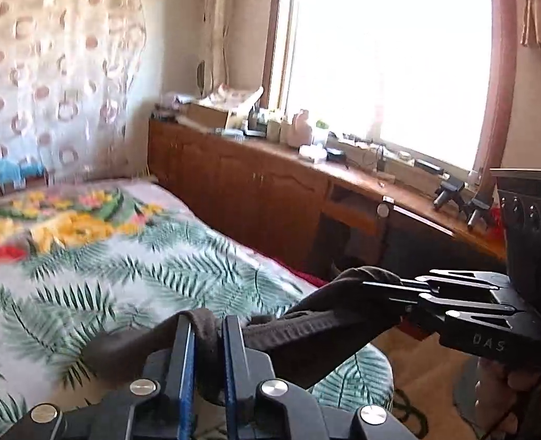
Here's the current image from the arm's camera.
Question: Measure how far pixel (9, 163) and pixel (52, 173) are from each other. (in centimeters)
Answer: My estimate is 31.7 cm.

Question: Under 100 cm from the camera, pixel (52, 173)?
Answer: No

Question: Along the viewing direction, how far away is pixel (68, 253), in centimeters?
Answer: About 43.7 cm.

